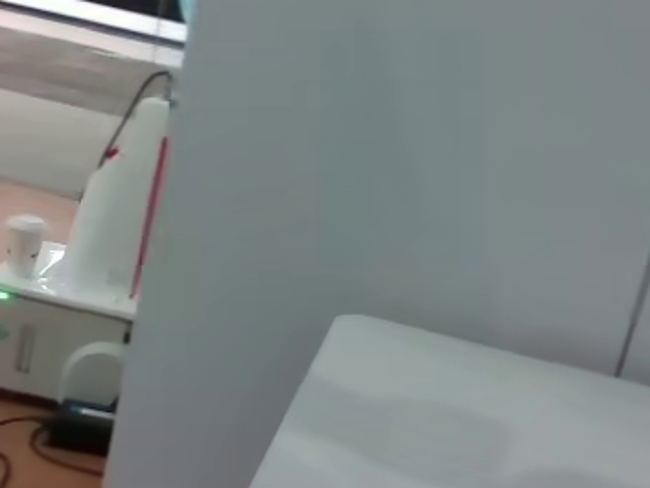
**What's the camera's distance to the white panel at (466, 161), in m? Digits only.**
0.85

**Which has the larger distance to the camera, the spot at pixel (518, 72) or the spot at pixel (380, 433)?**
spot at pixel (518, 72)

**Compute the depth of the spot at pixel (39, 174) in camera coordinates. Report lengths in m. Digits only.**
4.21

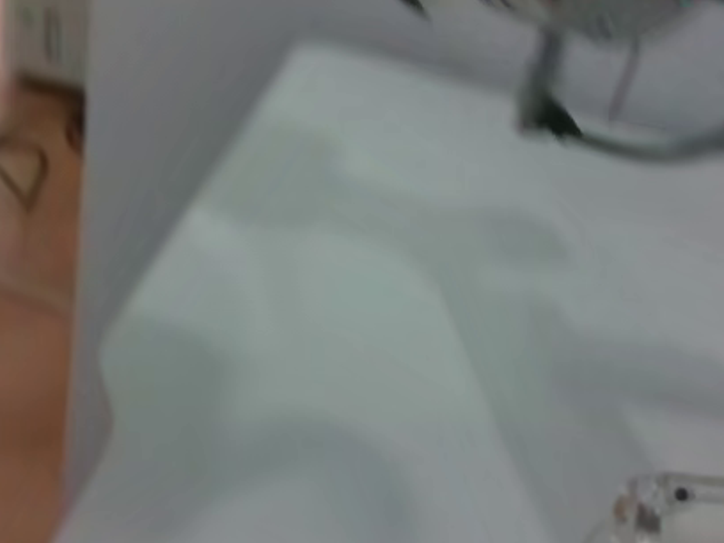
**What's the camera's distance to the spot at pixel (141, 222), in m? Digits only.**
0.91

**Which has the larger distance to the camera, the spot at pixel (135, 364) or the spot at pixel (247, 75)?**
spot at pixel (247, 75)

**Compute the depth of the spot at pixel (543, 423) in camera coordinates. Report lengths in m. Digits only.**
0.46

